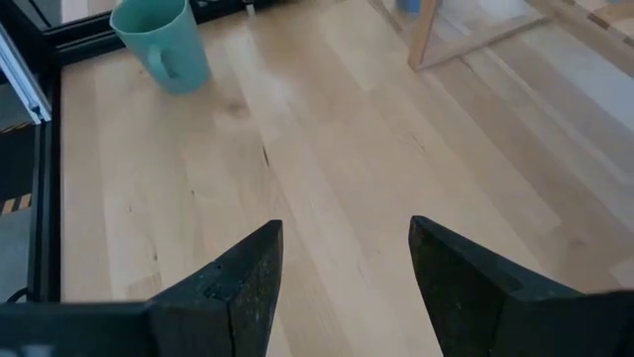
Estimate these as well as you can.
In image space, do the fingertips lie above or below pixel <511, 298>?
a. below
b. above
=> b
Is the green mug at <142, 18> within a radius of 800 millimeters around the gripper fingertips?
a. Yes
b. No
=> a
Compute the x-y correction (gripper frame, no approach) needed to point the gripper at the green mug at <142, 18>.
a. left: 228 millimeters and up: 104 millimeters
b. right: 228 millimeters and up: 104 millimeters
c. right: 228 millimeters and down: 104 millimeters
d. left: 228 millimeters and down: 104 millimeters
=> a
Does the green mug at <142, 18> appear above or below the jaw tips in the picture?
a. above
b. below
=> a
